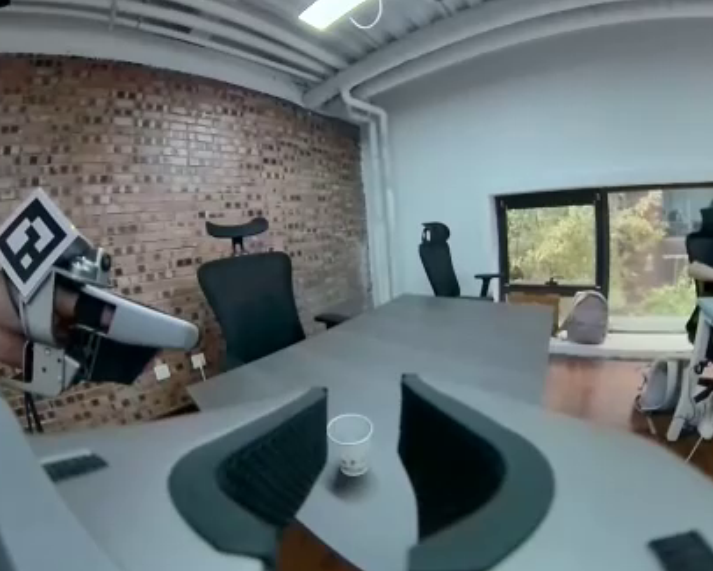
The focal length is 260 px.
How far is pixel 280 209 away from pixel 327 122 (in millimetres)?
1157

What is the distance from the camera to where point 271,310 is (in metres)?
1.368

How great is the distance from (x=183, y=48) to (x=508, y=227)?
10.075 ft

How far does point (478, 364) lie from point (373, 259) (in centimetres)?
233.7

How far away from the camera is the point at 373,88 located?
6.518 ft

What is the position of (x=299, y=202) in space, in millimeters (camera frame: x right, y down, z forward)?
(-510, -723, 2226)

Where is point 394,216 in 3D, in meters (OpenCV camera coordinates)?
(0.382, -0.688, 2.576)

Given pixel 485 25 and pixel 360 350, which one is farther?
pixel 485 25

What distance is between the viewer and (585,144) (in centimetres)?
147.8

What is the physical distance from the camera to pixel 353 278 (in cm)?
280.6

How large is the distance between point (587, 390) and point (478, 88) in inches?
103.72

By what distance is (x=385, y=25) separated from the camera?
1709 millimetres

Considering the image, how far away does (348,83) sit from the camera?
1874 mm

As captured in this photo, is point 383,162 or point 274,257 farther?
point 383,162

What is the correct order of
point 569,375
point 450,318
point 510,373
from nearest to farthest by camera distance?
point 510,373 < point 450,318 < point 569,375

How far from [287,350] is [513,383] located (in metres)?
0.695

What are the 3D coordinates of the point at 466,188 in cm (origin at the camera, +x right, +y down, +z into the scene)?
(101.2, -87.1, 219.7)

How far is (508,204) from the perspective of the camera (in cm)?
211.0

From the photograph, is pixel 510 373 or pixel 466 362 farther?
pixel 466 362

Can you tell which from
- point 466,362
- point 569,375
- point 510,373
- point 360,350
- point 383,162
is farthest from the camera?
point 383,162

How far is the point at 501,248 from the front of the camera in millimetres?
2221

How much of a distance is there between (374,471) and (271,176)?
6.979 ft

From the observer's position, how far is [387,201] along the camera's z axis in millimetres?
2538
